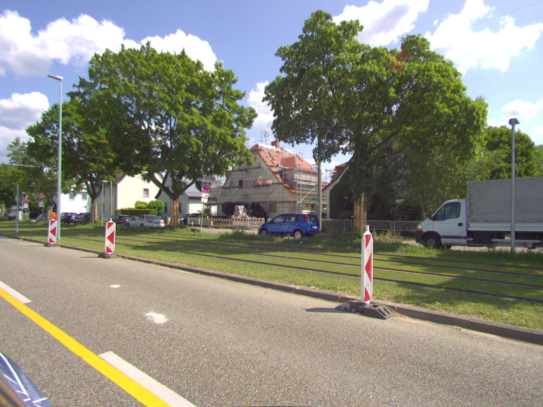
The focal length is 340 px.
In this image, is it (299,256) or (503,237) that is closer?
(299,256)

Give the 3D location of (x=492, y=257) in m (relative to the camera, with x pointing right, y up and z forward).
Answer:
(7.22, -1.73, 10.85)

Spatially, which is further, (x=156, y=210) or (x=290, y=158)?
(x=156, y=210)

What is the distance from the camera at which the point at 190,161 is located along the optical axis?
2775cm

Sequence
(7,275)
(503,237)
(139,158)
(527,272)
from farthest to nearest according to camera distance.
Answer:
(139,158)
(503,237)
(527,272)
(7,275)

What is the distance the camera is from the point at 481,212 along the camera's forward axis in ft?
41.8

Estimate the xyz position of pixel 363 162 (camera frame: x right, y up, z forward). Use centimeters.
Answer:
(450, 195, 1632)

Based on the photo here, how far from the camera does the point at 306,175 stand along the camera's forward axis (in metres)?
40.0

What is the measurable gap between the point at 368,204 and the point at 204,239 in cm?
973

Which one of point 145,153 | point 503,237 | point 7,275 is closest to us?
point 7,275

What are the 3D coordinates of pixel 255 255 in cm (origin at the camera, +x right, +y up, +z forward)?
(-60, -184, 1242)

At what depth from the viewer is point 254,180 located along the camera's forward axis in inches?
1555

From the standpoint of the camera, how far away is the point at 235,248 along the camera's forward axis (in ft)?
49.3

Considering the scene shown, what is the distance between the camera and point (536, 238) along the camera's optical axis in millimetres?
11842

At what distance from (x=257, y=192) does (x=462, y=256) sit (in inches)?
1150

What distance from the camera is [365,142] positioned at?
1601 cm

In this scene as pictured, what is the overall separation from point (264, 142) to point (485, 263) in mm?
31250

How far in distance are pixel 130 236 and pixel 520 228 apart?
22225 mm

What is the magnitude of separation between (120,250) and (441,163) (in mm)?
18421

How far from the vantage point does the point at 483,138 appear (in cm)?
1396

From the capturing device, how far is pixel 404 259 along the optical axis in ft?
35.6

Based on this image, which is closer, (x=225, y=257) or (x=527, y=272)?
(x=527, y=272)

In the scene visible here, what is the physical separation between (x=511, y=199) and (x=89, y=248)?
1648 cm
